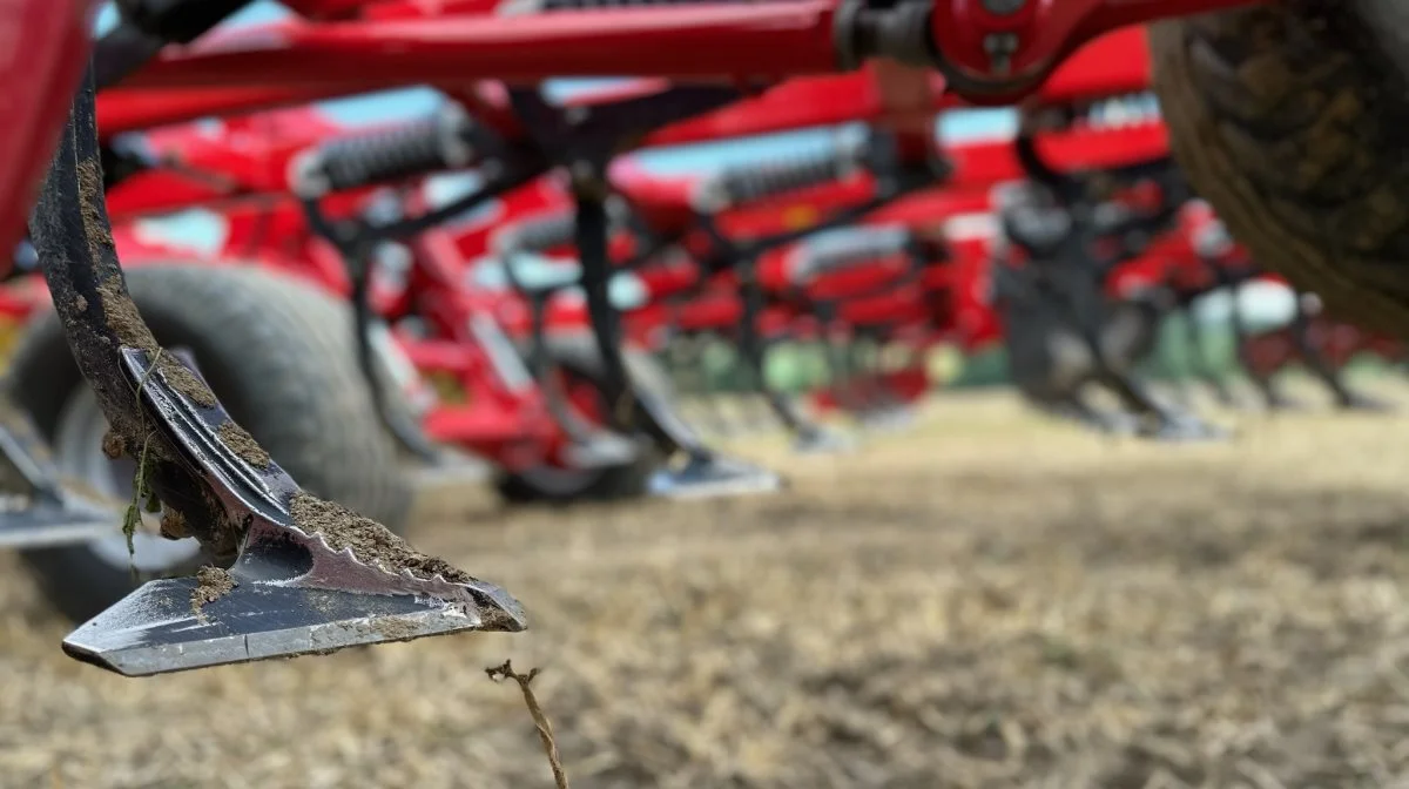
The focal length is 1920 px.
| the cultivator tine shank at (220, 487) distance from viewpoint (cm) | 131 |
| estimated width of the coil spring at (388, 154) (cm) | 8 |
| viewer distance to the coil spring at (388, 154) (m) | 3.17 |
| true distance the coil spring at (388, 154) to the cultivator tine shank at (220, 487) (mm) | 1931 |
